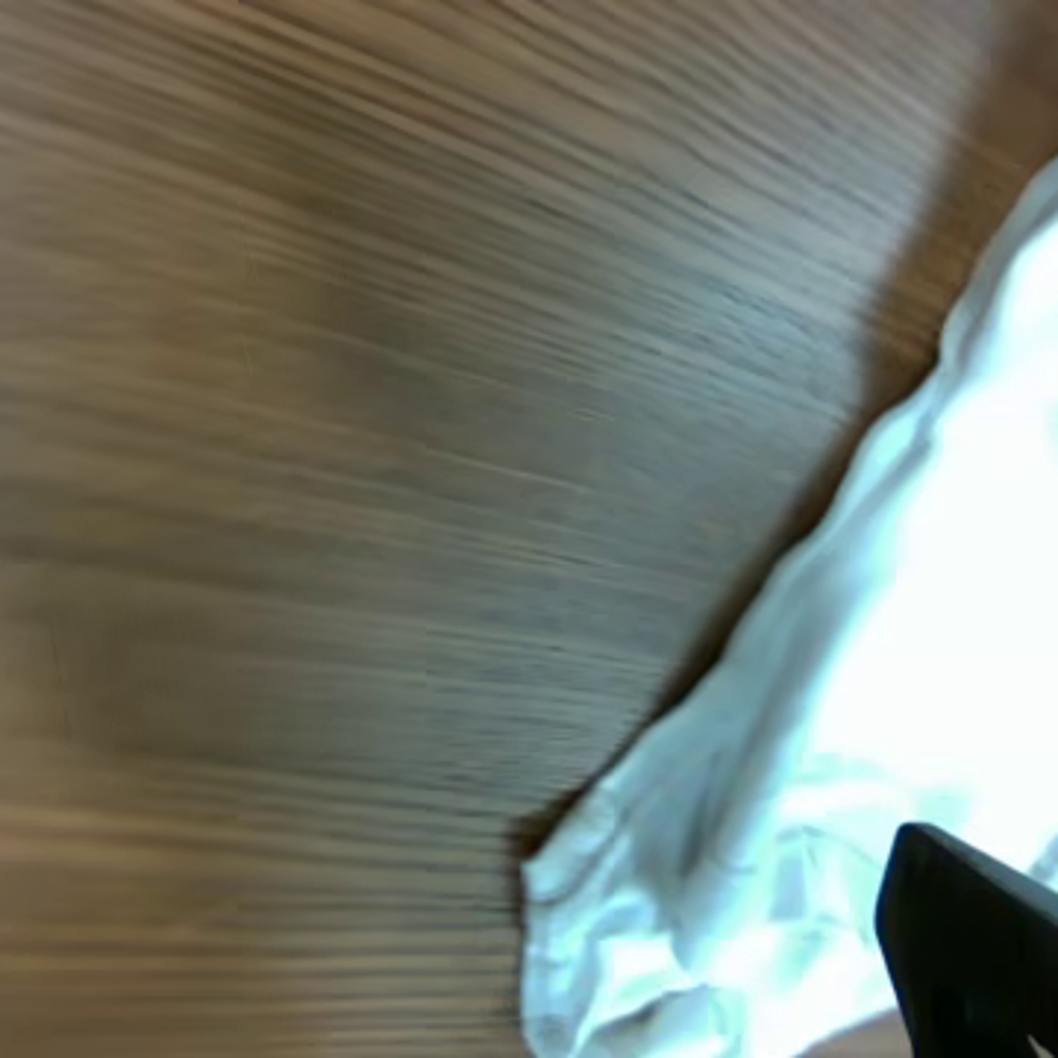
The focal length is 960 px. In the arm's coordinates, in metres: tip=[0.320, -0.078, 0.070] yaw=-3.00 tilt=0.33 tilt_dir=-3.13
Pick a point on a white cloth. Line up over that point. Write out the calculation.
White cloth: at (1035, 665)
Going straight down, the gripper lands at: (268, 511)
Error right in the picture ~ 0.194 m
Error up in the picture ~ -0.072 m
Picture right, in the arm's axes = (cos(yaw), sin(yaw)) = (cos(-3.00), sin(-3.00)) = (-0.990, -0.141)
Picture up, in the arm's axes = (-sin(yaw), cos(yaw)) = (0.141, -0.990)
Move = error right * picture right + error up * picture up = 0.194 * (-0.990, -0.141) + (-0.072) * (0.141, -0.990) = (-0.202, 0.044) m
Target = tip + move = (0.320, -0.078) + (-0.202, 0.044) = (0.118, -0.034) m
Distance to move = sqrt((-0.202)**2 + 0.044**2) = 0.207 m
Lined up before moving (within 0.02 m)? 0.207 >= 0.02, so no
